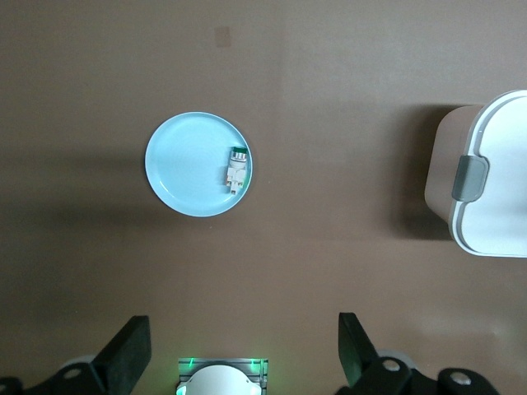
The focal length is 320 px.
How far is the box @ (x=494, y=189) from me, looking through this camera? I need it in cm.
The camera is separated from the box @ (x=494, y=189) by 44.2 centimeters.
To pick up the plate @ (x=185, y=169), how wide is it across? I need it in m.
The plate @ (x=185, y=169) has a width of 0.186 meters.
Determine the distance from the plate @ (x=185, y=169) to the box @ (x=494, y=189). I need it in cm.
Straight-line distance, the plate @ (x=185, y=169) to the box @ (x=494, y=189): 48.1 centimeters.
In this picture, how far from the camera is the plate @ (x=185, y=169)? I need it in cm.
In camera coordinates, the plate @ (x=185, y=169) has a depth of 56.8 centimeters.
